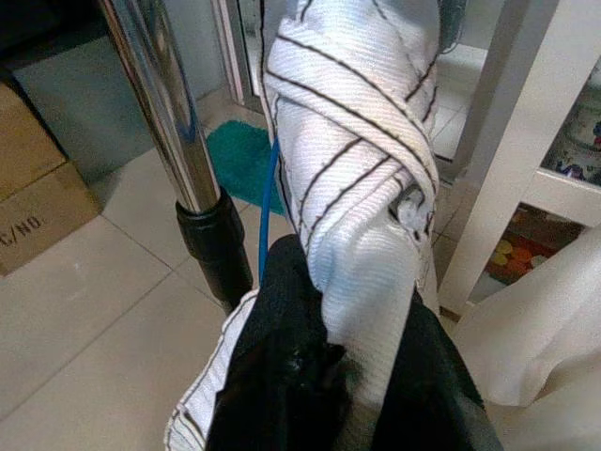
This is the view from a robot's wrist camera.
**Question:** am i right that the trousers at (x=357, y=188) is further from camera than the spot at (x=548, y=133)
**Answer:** No.

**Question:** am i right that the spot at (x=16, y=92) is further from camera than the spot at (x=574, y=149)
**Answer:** Yes.

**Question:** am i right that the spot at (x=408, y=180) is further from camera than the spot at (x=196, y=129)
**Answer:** No.

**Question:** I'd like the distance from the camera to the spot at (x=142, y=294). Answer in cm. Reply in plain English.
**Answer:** It's 99.4 cm away.

